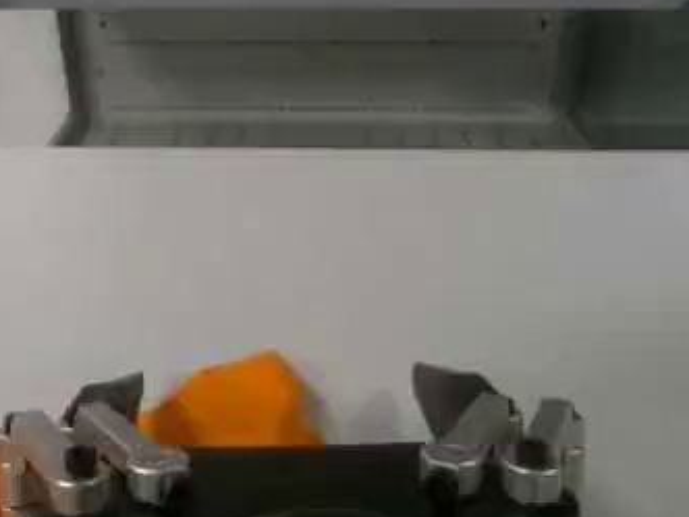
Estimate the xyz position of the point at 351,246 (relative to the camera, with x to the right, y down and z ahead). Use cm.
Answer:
(0.2, -0.5, 30.0)

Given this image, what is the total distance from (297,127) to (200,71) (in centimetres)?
20.7

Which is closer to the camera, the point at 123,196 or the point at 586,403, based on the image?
the point at 586,403

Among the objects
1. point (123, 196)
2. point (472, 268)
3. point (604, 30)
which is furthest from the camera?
point (604, 30)

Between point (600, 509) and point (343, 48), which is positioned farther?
point (343, 48)

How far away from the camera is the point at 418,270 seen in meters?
0.289

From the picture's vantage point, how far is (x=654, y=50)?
1.006 metres

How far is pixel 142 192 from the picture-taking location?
1.074 ft

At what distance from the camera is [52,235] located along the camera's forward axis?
29.6cm

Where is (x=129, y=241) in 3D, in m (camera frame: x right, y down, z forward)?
(-0.095, -0.007, 0.294)

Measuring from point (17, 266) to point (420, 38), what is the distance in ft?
3.454

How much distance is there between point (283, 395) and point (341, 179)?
14.4 cm

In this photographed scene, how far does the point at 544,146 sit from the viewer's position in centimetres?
123.7

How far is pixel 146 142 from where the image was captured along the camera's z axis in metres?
1.244

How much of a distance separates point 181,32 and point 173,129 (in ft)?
0.596

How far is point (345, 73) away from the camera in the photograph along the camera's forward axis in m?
1.249

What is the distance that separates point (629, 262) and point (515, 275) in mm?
50

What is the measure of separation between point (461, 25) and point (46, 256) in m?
1.057

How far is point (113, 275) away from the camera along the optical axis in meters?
0.276

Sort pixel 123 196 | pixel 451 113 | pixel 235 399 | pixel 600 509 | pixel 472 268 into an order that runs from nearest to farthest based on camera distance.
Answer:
1. pixel 600 509
2. pixel 235 399
3. pixel 472 268
4. pixel 123 196
5. pixel 451 113

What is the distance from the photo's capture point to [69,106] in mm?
1242

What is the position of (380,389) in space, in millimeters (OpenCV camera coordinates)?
(12, 44, 236)

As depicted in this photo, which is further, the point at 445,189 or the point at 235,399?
the point at 445,189
